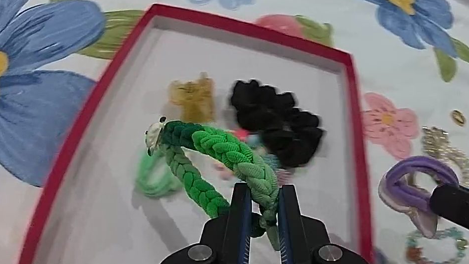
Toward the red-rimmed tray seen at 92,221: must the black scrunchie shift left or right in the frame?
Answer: left
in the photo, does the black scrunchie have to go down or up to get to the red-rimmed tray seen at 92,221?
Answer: down
